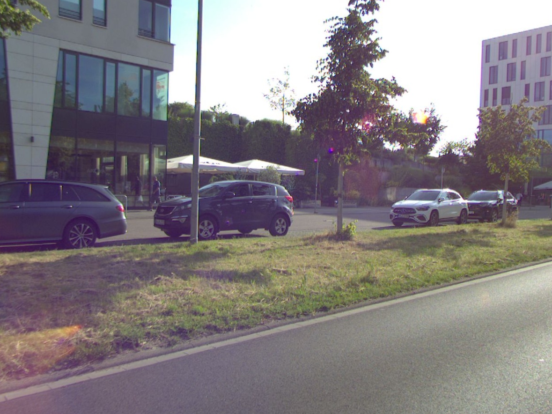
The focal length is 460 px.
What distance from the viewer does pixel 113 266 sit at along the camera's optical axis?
296 inches

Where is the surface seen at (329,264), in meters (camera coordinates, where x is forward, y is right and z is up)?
(8.68, 0.98, -1.02)

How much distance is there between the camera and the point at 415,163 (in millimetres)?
50924

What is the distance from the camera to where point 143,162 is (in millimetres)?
25534

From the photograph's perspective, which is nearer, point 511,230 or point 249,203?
point 249,203

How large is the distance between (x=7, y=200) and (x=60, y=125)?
1246 cm

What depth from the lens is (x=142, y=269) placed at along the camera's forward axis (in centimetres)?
747

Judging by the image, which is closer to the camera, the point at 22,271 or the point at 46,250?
the point at 22,271

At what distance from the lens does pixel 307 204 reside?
31.3 meters

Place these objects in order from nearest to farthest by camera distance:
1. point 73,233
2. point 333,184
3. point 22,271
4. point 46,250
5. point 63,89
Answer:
point 22,271 → point 46,250 → point 73,233 → point 63,89 → point 333,184

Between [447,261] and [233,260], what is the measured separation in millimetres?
4365

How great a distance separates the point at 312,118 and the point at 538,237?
8.37 m

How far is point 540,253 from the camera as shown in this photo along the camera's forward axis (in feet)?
37.9

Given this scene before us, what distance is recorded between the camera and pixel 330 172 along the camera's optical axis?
41.5 meters

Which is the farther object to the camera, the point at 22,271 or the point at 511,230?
the point at 511,230

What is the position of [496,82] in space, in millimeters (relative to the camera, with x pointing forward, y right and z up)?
(74394, 34733, 18928)

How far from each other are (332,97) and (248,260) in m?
4.90

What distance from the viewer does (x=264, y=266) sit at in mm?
8084

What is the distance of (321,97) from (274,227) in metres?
3.99

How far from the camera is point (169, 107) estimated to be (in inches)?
1583

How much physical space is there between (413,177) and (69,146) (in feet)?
96.6

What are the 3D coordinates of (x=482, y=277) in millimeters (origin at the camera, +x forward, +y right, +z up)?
(8544, 3701, -1225)

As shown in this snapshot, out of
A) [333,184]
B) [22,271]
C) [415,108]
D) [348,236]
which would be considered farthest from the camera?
[415,108]
